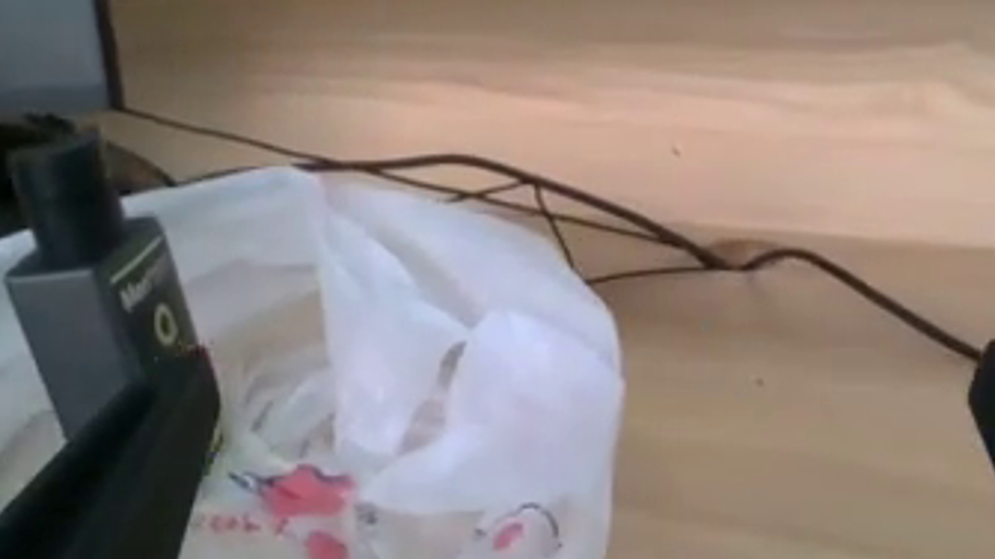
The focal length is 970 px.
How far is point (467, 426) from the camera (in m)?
0.342
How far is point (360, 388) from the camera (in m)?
0.391
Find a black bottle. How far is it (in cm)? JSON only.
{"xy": [96, 292], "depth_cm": 33.3}
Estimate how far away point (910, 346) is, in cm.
43.1
